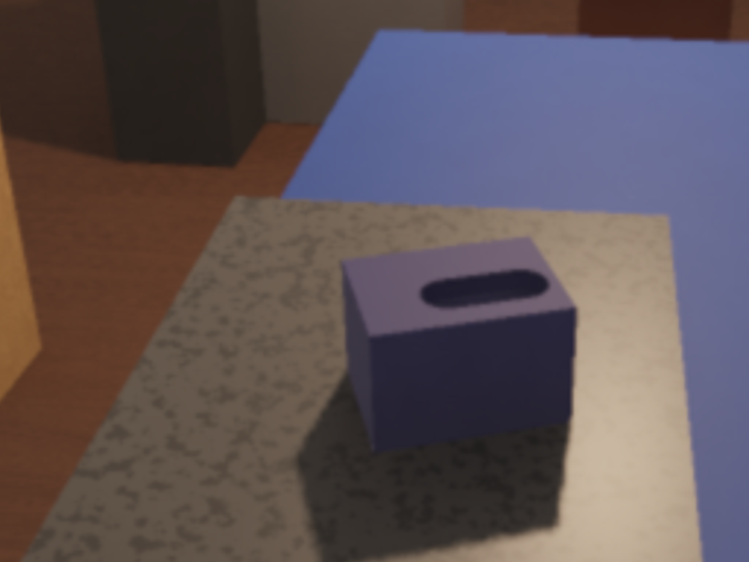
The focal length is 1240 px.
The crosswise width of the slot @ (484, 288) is 32 millimeters.
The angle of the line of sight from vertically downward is 60°.
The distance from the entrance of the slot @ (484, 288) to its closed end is 13 millimeters.
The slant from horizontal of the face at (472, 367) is 90°.
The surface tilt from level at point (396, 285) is 0°.
